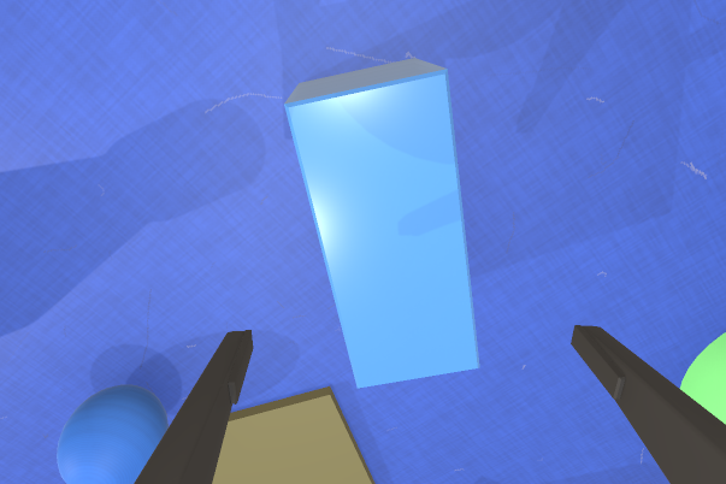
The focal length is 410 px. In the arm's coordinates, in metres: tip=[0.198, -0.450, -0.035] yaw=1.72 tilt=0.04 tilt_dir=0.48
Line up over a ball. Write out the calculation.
Ball: pixel (111, 436)
Spot straight below the gripper: (398, 281)
Offset right in the image ≈ -0.110 m
Offset up in the image ≈ -0.080 m
Image right, in the arm's axes = (cos(yaw), sin(yaw)) = (cos(1.72), sin(1.72)) = (-0.149, 0.989)
Image up, in the arm's axes = (-sin(yaw), cos(yaw)) = (-0.989, -0.149)
Move = offset right × image right + offset up × image up = -0.110 × (-0.149, 0.989) + (-0.080) × (-0.989, -0.149) = (0.096, -0.097) m
Goal = tip + move = (0.198, -0.450) + (0.096, -0.097) = (0.294, -0.547) m
Distance to move = √(0.096² + (-0.097)²) = 0.136 m
Lined up before moving (within 0.02 m)? 0.136 ≥ 0.02, so no
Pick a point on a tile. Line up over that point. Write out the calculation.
Tile: pixel (291, 444)
Spot straight below the gripper: (398, 281)
Offset right in the image ≈ -0.043 m
Offset up in the image ≈ -0.124 m
Image right, in the arm's axes = (cos(yaw), sin(yaw)) = (cos(1.72), sin(1.72)) = (-0.149, 0.989)
Image up, in the arm's axes = (-sin(yaw), cos(yaw)) = (-0.989, -0.149)
Move = offset right × image right + offset up × image up = -0.043 × (-0.149, 0.989) + (-0.124) × (-0.989, -0.149) = (0.129, -0.024) m
Goal = tip + move = (0.198, -0.450) + (0.129, -0.024) = (0.327, -0.474) m
Distance to move = √(0.129² + (-0.024)²) = 0.131 m
Lined up before moving (within 0.02 m)? 0.131 ≥ 0.02, so no
